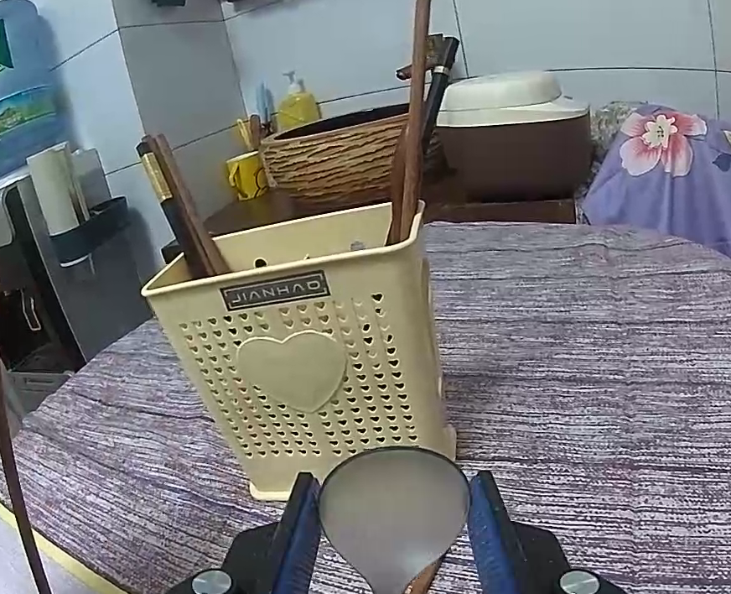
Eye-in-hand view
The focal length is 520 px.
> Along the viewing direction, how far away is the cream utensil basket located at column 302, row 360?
The cream utensil basket located at column 302, row 360 is at a depth of 0.248m.
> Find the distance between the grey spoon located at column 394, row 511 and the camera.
Along the camera's viewing axis, the grey spoon located at column 394, row 511 is 0.112m out.
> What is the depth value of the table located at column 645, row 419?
The distance between the lens and the table located at column 645, row 419 is 0.287m.
